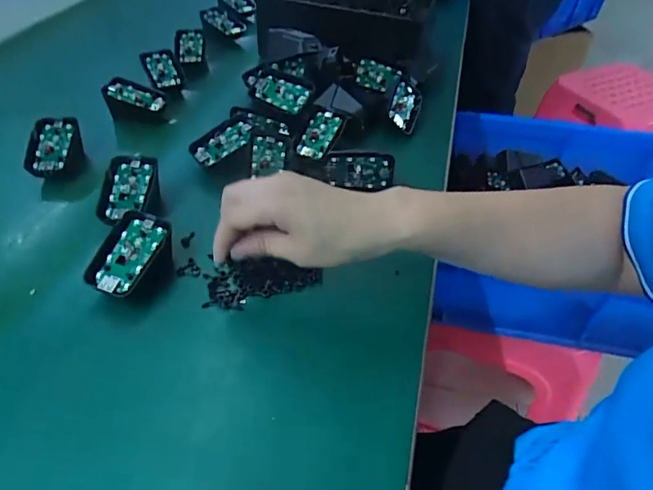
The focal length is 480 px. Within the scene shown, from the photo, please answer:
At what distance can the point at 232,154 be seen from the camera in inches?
18.73

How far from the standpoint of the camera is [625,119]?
1146mm

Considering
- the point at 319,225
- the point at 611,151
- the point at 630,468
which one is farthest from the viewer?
the point at 611,151

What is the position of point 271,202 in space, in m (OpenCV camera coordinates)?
(-0.036, -0.028, 0.311)

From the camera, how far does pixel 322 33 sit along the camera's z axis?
2.338 feet

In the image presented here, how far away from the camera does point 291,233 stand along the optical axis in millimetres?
315

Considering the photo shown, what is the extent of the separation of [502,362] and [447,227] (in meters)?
0.488

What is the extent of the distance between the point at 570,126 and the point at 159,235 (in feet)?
2.489

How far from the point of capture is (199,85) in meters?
0.661

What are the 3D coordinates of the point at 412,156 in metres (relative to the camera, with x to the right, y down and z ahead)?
(0.105, -0.108, 0.586)

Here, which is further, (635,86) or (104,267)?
(635,86)

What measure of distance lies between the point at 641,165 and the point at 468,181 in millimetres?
289

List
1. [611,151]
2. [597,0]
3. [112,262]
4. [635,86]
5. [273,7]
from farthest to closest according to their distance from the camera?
[597,0], [635,86], [611,151], [273,7], [112,262]

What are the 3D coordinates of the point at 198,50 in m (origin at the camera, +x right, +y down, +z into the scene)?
(-0.178, -0.270, 0.661)

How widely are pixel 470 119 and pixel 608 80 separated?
611 mm

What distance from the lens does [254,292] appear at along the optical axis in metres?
0.379

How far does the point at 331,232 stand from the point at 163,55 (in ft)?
1.506

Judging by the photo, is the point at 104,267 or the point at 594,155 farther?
the point at 594,155

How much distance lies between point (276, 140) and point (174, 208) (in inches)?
4.74

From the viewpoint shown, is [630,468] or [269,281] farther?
[269,281]

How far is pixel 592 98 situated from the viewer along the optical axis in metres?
1.185

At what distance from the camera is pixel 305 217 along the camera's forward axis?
0.301 m

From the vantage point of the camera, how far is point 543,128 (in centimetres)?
82.9
